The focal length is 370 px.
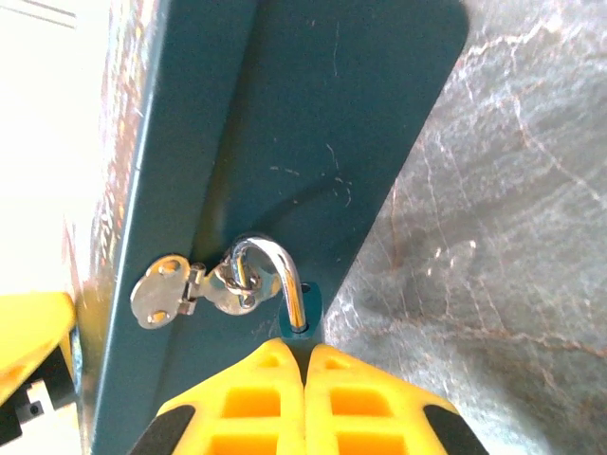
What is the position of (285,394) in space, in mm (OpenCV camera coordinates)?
(-4, 32, 69)

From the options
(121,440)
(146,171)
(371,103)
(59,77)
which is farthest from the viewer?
(59,77)

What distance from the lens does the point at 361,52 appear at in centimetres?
8.0

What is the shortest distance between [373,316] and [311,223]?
40 mm

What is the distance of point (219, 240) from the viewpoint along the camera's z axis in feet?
0.295

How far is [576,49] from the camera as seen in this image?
0.076m

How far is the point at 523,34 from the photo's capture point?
0.085 metres

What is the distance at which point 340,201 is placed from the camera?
10.5 cm

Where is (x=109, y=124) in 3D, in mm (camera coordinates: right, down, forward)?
(-51, -25, 94)

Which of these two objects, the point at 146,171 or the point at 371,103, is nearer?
the point at 146,171

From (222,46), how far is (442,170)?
66mm

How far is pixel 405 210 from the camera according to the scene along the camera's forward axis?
11.1 cm

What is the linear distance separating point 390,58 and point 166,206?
0.196 feet

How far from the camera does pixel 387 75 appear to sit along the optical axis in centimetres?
8.7

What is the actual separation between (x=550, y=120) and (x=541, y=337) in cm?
4.8

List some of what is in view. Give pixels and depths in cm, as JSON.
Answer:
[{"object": "Starry Night tin", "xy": [285, 123], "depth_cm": 8.0}, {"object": "silver hasp", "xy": [190, 287], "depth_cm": 9.1}, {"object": "tiny teal padlock", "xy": [307, 310], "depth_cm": 9.6}]

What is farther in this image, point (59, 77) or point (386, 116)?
point (59, 77)

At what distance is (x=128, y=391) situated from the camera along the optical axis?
0.102 metres
